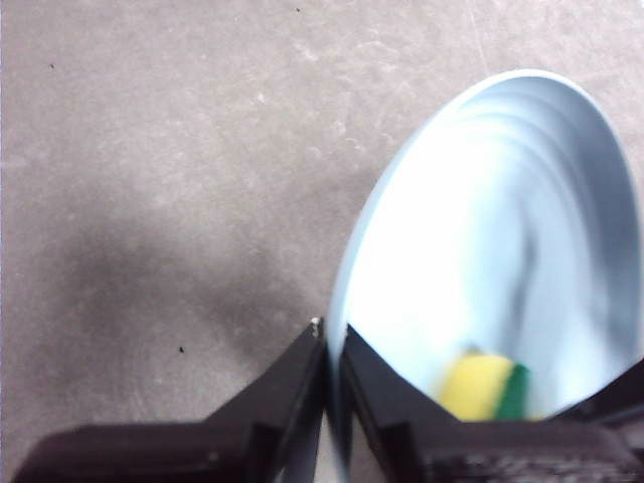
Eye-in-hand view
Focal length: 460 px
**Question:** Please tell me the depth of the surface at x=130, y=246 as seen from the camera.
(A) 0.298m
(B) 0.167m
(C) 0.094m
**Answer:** A

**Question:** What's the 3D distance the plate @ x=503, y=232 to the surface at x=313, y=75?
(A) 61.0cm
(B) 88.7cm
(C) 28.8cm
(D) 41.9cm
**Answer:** C

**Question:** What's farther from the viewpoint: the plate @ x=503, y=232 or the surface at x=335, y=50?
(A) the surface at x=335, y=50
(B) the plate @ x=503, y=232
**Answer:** A

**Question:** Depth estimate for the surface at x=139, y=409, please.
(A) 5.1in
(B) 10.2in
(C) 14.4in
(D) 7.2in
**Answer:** B

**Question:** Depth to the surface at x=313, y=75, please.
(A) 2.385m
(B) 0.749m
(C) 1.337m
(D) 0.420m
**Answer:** D

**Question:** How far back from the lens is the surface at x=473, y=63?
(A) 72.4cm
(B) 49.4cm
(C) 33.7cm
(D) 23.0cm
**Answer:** B

